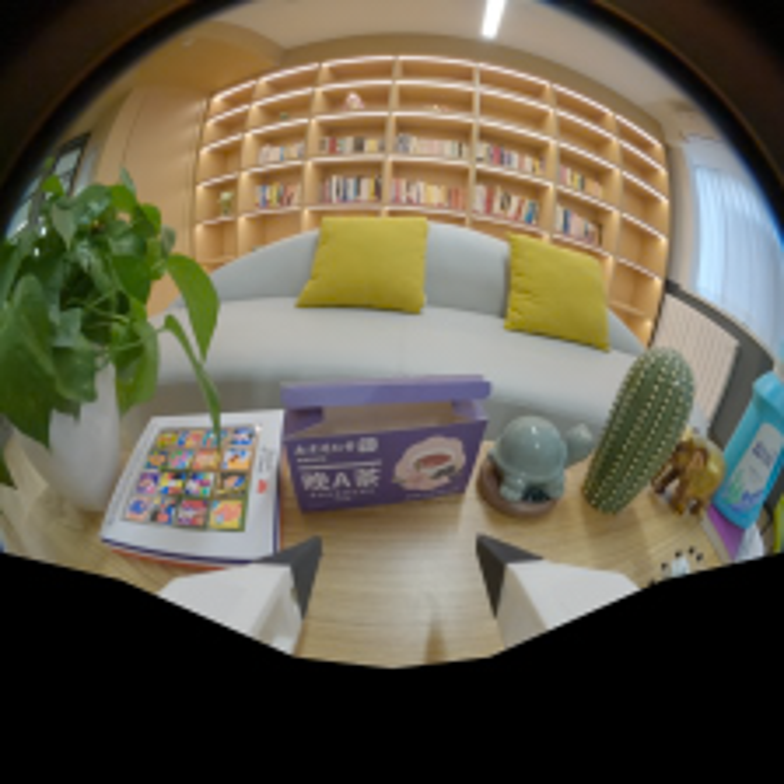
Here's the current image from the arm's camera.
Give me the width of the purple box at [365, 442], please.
15.6 cm
